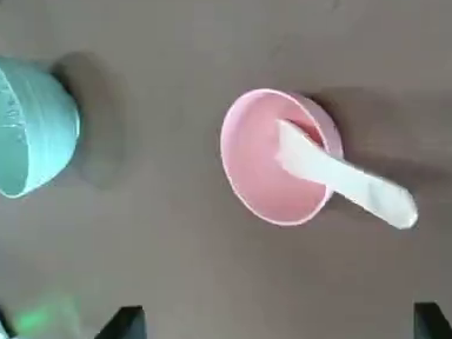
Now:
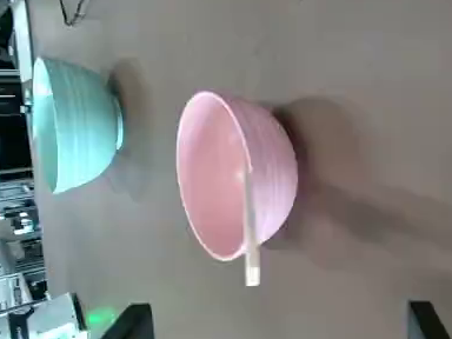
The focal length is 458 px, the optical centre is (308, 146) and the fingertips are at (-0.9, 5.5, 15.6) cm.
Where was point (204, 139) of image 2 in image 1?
[253, 128]
